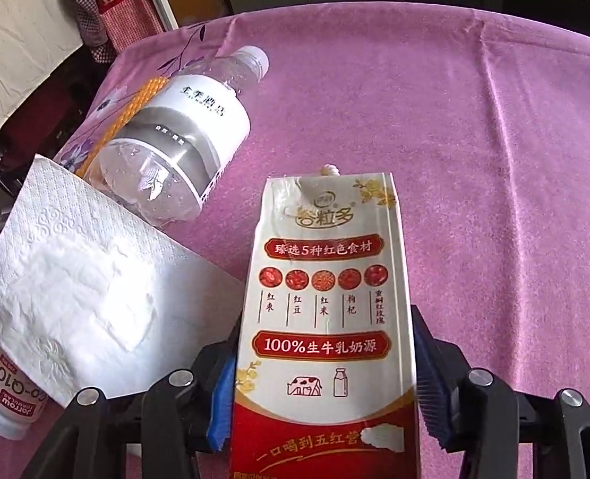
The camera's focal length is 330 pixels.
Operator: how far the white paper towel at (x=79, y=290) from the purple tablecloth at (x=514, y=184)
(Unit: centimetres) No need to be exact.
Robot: 21 cm
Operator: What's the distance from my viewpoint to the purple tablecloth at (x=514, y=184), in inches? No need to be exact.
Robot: 6 in
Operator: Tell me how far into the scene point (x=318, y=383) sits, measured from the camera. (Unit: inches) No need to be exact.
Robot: 3 in
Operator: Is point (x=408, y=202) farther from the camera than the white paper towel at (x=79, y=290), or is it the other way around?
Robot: point (x=408, y=202)
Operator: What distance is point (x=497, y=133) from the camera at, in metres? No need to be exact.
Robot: 0.17 m
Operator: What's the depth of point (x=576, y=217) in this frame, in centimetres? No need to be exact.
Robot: 13 cm
